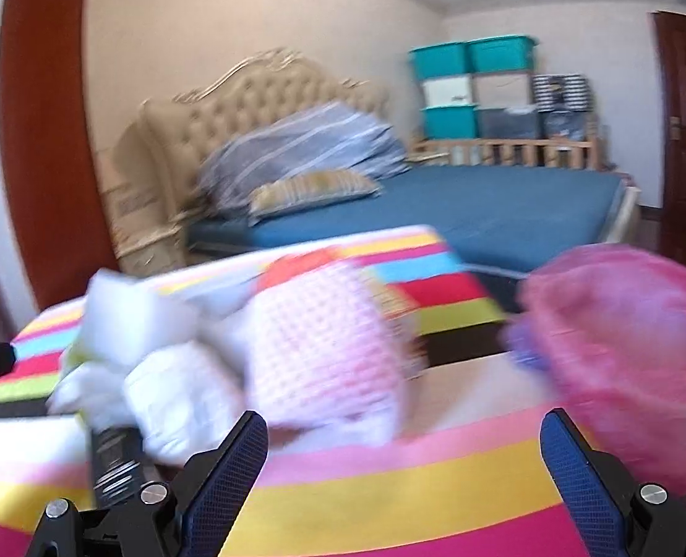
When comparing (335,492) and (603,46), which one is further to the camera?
(603,46)

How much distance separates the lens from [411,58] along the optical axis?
11.003 feet

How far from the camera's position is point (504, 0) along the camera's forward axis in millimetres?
3066

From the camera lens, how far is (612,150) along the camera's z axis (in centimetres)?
295.5

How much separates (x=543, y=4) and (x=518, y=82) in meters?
1.31

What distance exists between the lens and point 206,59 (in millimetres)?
2043

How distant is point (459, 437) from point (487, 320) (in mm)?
129

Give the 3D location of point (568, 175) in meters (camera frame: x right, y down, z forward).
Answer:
(1.092, -0.543, 1.614)

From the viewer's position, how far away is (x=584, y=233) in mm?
870

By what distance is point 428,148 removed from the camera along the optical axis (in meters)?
3.56

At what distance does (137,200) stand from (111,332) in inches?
81.05

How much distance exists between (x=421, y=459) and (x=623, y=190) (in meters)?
1.99

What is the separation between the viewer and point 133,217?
191.8 centimetres

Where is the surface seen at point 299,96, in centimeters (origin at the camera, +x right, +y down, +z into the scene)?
(-34.2, -128.0, 247.2)

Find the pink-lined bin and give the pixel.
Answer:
(668, 365)

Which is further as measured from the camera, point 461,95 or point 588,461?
point 461,95

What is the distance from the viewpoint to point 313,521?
0.15m

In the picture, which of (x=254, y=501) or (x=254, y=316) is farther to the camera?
(x=254, y=316)
